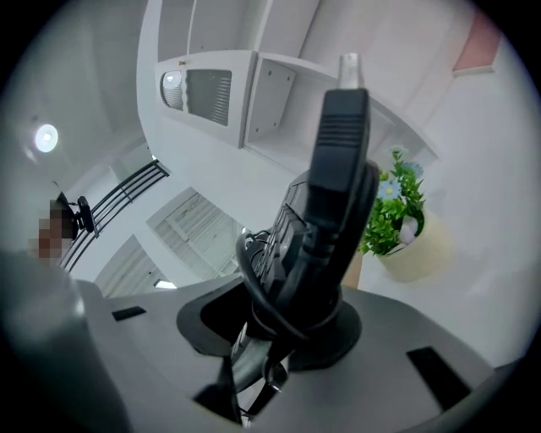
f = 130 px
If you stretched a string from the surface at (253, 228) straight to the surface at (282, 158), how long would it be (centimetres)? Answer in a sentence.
The direct distance between the surface at (253, 228) and the surface at (282, 158) works out to 33.0 centimetres.
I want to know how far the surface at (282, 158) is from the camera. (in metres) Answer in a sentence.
The surface at (282, 158) appears at a camera distance of 0.441 metres.
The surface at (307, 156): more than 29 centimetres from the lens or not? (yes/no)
Yes
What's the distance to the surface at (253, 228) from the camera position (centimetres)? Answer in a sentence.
The estimated depth of the surface at (253, 228) from the camera is 58.4 centimetres.
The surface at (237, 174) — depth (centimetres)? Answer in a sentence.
The surface at (237, 174) is at a depth of 52.7 centimetres.
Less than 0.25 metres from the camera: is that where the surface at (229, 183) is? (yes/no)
No
